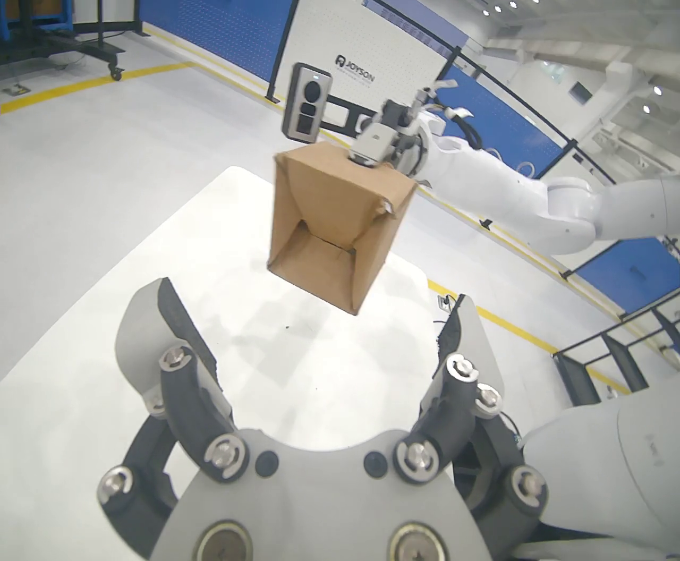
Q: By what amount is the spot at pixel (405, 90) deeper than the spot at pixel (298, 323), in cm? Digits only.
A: 191.5
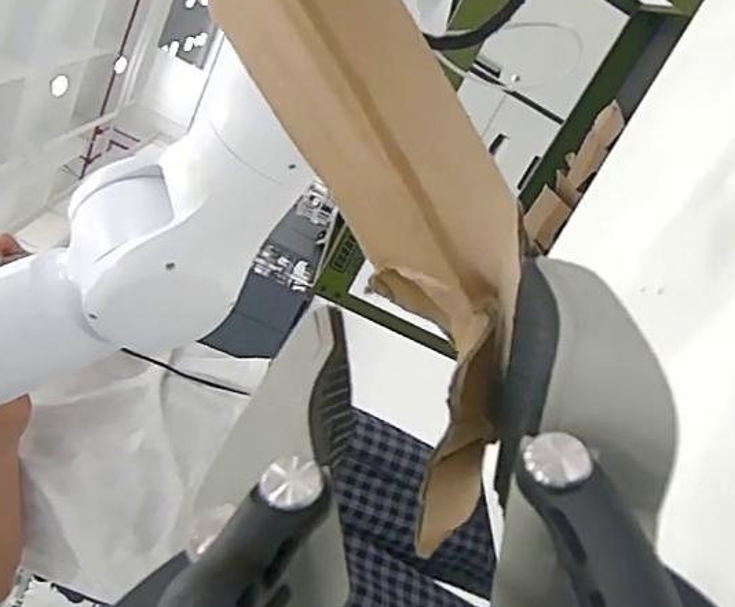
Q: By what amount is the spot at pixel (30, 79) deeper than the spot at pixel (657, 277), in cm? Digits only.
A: 558.2
